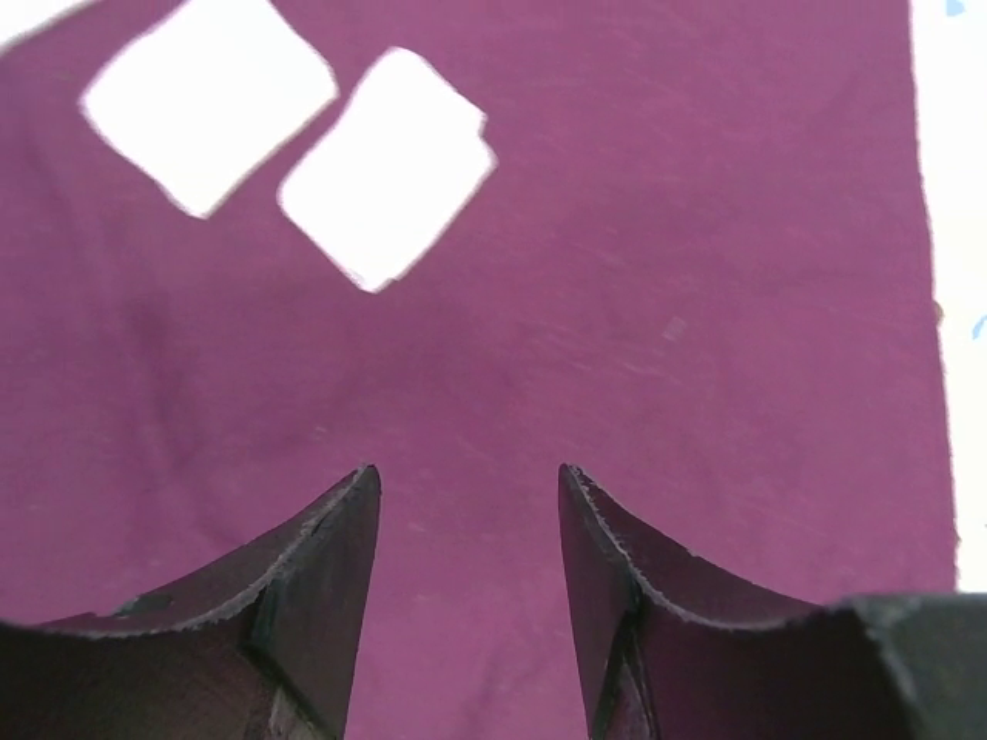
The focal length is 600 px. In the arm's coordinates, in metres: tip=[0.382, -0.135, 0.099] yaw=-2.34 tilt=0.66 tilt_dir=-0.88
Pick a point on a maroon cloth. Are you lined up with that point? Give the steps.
Maroon cloth: pixel (676, 301)
Going straight down, the gripper lands at: (459, 400)
Error right in the picture ≈ 0.084 m
Error up in the picture ≈ 0.038 m
Picture right, in the arm's axes = (cos(yaw), sin(yaw)) = (cos(-2.34), sin(-2.34)) = (-0.696, -0.718)
Picture up, in the arm's axes = (-sin(yaw), cos(yaw)) = (0.718, -0.696)
Move = error right × picture right + error up × picture up = 0.084 × (-0.696, -0.718) + 0.038 × (0.718, -0.696) = (-0.031, -0.087) m
Target = tip + move = (0.382, -0.135) + (-0.031, -0.087) = (0.351, -0.222) m
Distance to move = √((-0.031)² + (-0.087)²) = 0.092 m
Lined up (within 0.02 m)? 0.092 ≥ 0.02, so no
